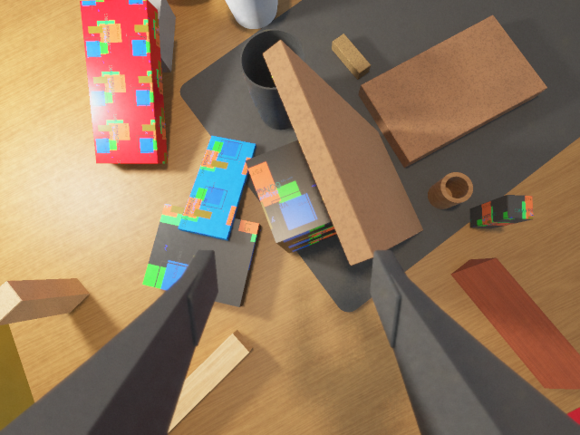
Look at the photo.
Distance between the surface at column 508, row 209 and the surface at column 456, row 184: 2.8 in
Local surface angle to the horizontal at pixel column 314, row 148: 26°
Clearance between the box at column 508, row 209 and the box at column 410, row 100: 3.3 in
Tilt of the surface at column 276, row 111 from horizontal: 88°
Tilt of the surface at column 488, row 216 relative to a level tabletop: 90°
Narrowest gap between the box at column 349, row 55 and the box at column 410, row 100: 0.7 in
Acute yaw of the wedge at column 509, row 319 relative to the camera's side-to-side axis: 53°
